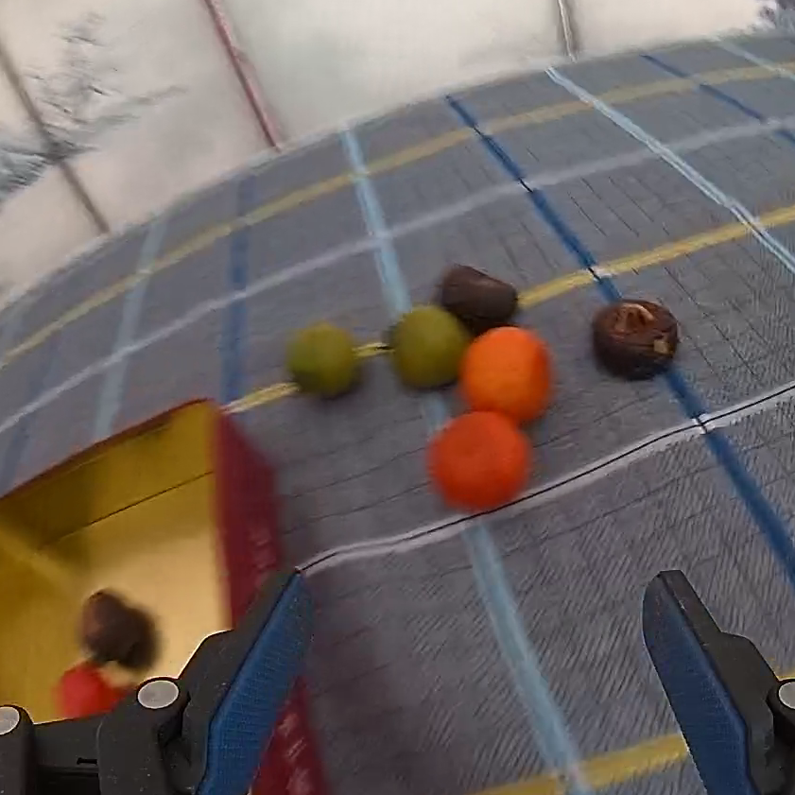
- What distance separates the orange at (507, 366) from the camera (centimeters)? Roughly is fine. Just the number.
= 22
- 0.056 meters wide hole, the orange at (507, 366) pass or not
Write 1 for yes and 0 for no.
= 1
